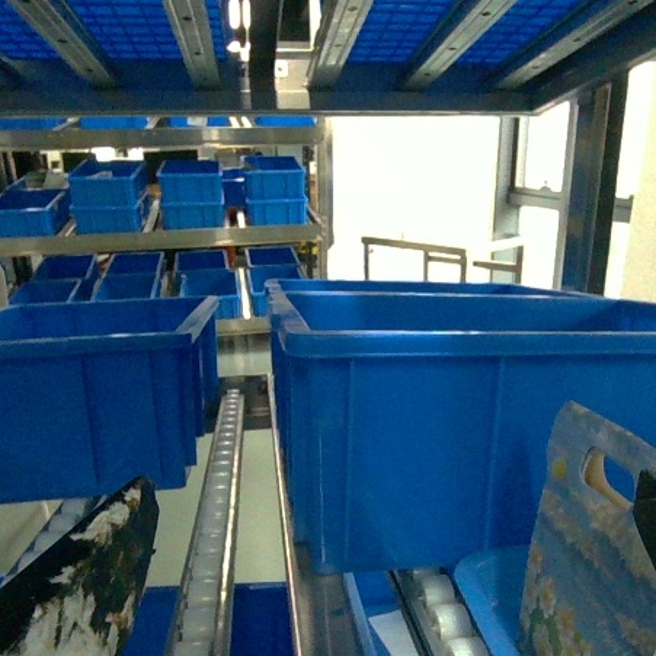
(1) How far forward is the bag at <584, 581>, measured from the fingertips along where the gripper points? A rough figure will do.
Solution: 112 mm
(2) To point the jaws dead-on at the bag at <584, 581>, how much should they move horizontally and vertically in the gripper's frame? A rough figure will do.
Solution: right: 102 mm / down: 165 mm
